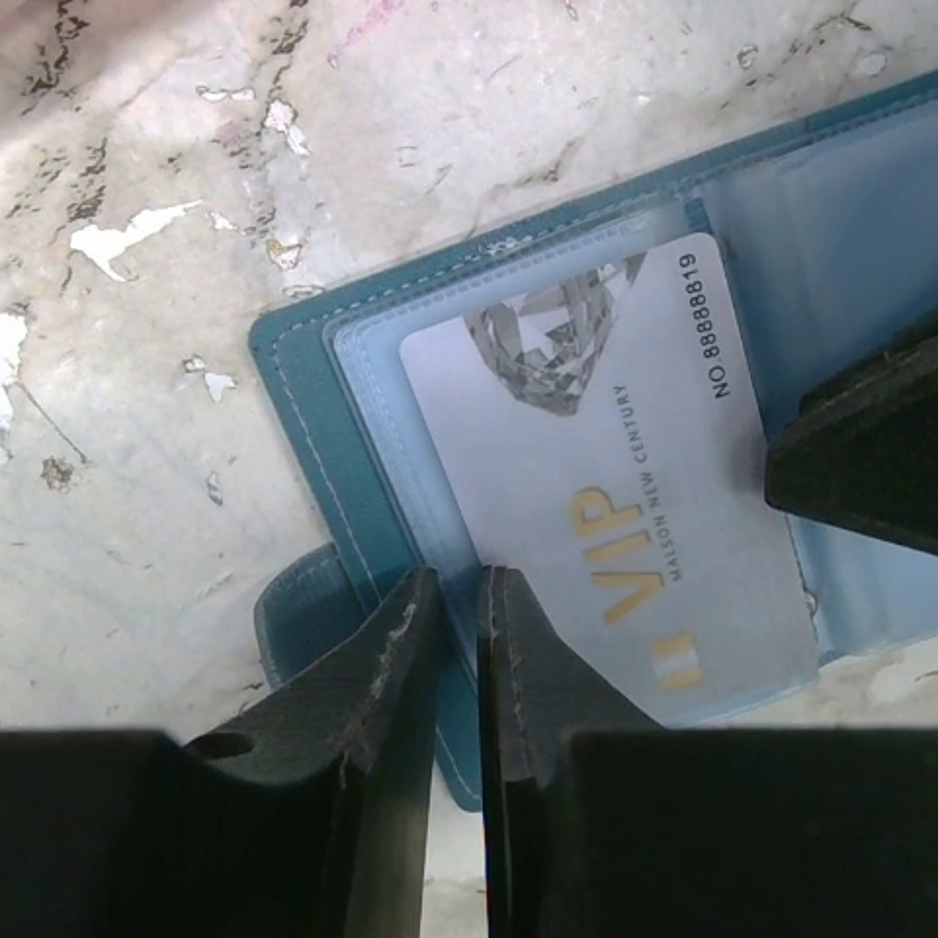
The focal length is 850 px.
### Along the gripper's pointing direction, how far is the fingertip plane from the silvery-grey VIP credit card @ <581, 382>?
2.4 centimeters

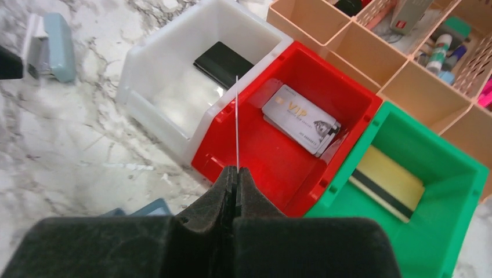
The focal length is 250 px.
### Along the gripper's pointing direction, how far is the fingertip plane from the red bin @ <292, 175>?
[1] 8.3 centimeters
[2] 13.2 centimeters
1

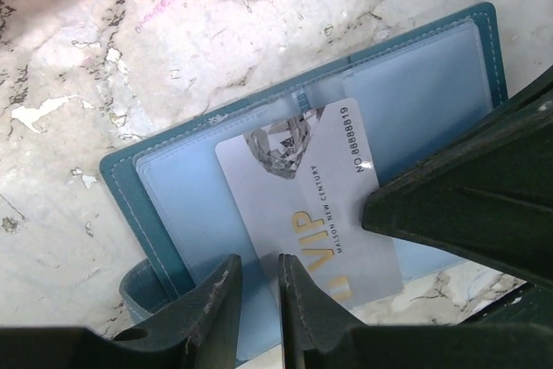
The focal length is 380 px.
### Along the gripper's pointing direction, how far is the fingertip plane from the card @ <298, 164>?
2.5 centimeters

